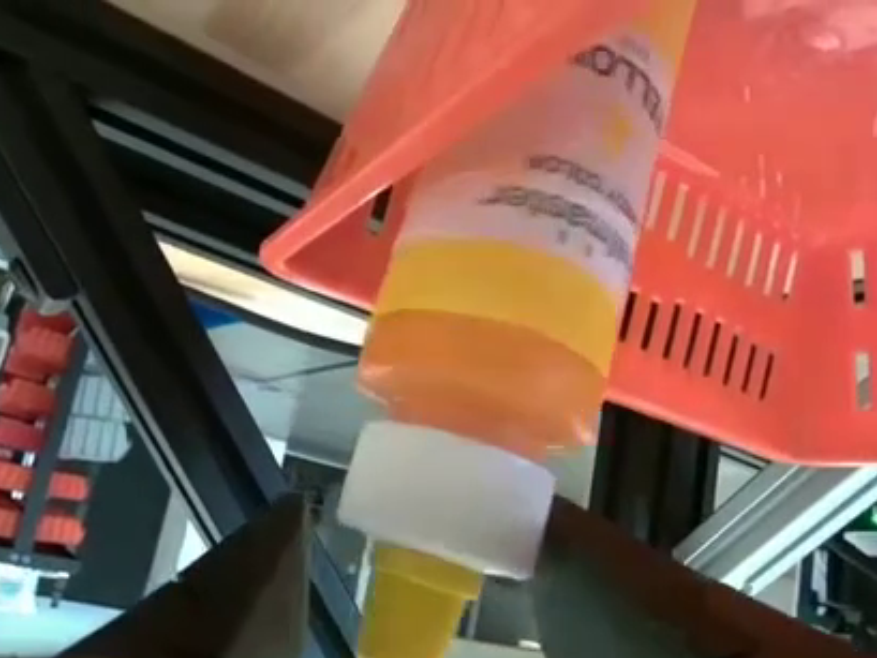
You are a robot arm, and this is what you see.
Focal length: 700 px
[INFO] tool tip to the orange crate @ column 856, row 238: 13.5 cm
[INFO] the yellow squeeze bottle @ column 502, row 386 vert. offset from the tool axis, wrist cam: 2.4 cm up
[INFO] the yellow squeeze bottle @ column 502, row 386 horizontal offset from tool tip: 1.1 cm to the right
